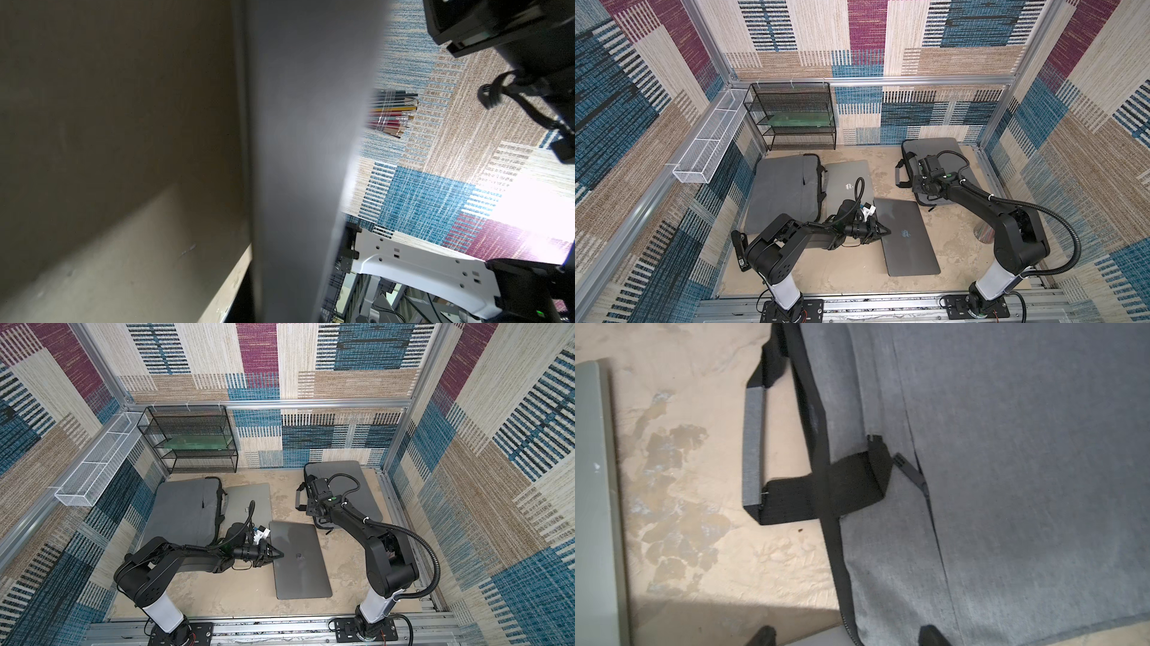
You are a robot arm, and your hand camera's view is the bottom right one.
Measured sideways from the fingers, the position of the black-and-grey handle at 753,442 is 87 millimetres left.
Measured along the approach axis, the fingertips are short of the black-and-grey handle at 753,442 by 154 millimetres.
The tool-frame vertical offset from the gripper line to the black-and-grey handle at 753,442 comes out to 40 millimetres up.
